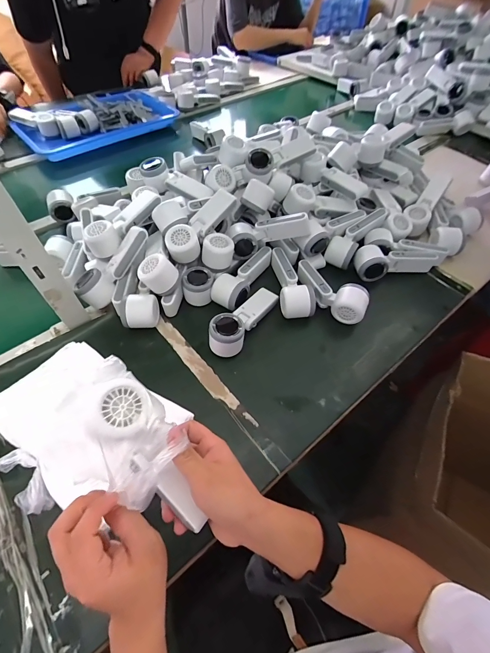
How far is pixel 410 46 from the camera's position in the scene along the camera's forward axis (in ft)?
3.819

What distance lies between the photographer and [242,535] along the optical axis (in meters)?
0.296

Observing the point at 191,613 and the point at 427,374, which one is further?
the point at 427,374

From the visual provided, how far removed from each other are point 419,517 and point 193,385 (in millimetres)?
496

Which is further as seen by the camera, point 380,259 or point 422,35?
point 422,35

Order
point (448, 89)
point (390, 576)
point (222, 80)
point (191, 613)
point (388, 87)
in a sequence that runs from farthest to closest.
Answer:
point (222, 80)
point (388, 87)
point (448, 89)
point (191, 613)
point (390, 576)

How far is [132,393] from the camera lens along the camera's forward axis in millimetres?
301

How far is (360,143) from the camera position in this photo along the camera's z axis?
29.26 inches

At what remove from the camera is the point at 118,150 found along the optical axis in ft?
3.208

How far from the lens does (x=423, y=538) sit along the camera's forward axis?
59.1cm

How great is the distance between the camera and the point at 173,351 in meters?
0.545

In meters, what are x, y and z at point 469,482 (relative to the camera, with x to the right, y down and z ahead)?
(0.773, 0.536, 1.079)

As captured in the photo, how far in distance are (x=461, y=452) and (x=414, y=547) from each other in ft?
1.827

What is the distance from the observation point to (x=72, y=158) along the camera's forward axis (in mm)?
956

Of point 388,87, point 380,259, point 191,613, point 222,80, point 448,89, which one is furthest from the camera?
point 222,80

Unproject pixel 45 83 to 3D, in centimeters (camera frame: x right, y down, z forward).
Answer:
(-88.5, -107.9, 139.6)

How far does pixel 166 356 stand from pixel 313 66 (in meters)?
1.466

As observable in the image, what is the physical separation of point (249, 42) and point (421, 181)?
49.36 inches

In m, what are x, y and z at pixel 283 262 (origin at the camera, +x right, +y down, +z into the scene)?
(0.075, -0.126, 0.619)

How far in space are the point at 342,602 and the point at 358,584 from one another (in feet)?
0.080

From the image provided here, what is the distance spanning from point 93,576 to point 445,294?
718 millimetres

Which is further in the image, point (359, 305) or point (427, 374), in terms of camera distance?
point (427, 374)

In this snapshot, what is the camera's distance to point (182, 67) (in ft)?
4.381
